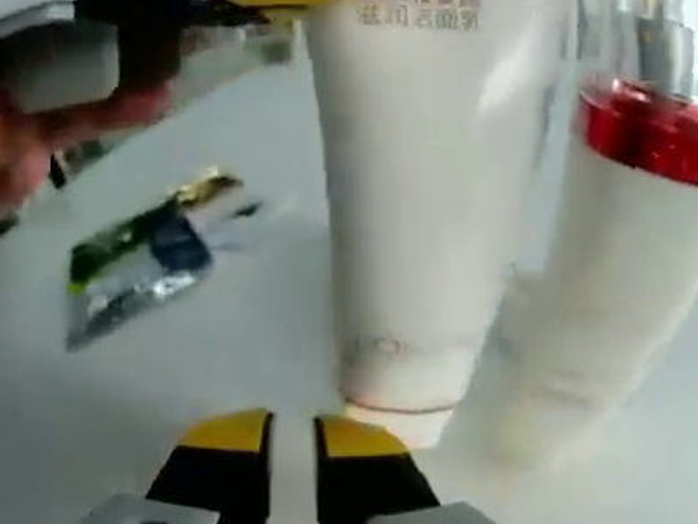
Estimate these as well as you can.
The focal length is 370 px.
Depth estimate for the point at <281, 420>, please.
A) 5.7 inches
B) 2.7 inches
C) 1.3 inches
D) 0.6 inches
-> A
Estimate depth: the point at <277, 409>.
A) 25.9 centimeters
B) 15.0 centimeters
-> B
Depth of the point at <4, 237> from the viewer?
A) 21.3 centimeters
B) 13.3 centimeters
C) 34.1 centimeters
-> C
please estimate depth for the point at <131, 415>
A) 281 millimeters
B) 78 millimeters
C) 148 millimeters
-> C
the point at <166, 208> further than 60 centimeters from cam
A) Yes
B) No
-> B
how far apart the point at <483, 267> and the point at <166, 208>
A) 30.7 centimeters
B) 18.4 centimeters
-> A
